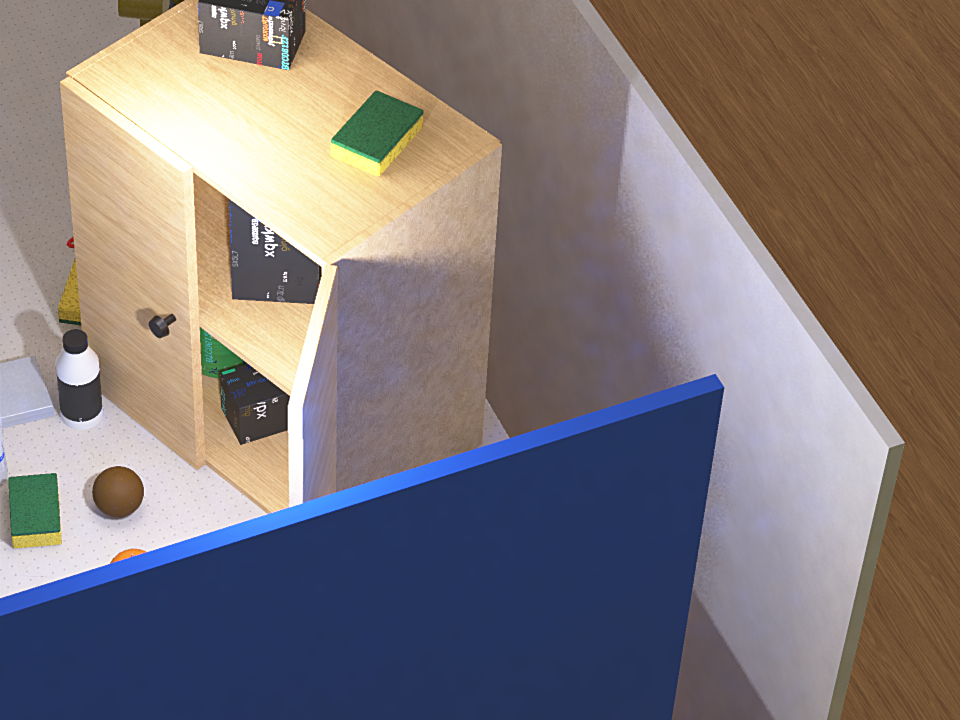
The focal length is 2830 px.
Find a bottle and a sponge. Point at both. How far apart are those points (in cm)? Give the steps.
Bottle: at (78, 382), depth ≈ 343.7 cm
Sponge: at (34, 510), depth ≈ 337.4 cm
Difference in the image plane ≈ 15.8 cm
Depth difference = 343.7 - 337.4 = 6.3 cm
Total distance = √(difference in the image plane² + depth difference²) = √(15.8² + 6.3²) = 17.0 cm
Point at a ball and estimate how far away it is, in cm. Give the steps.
Pixel: (118, 491)
Opposite edges: (100, 510), (135, 474)
Size in the image = √((135 - 100)² + (510 - 474)²) = 50 px
Actual size ≈ 5.9 cm
Distance = focal length · actual size / size in the image = 2830 · 5.9 / 50 = 333.9 cm
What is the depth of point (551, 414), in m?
4.080
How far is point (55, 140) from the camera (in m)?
3.849
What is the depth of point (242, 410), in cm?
343.7
